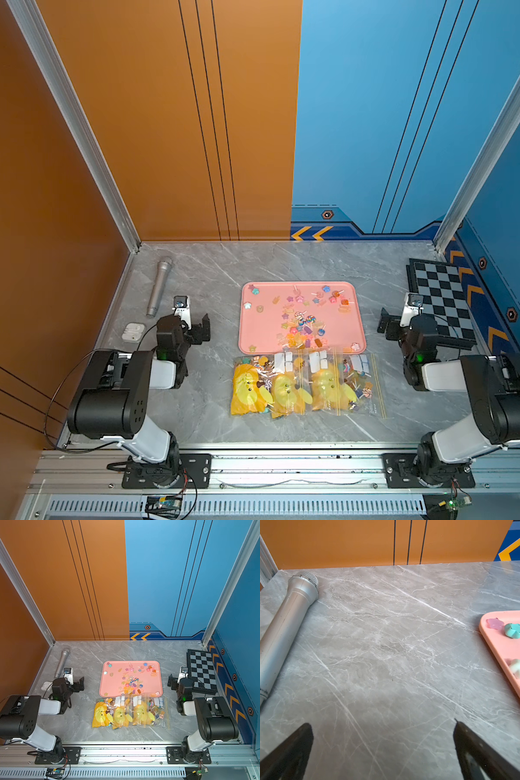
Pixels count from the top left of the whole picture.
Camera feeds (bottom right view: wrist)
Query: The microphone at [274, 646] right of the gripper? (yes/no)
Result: No
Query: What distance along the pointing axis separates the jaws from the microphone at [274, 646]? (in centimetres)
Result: The microphone at [274, 646]: 9.9 centimetres.
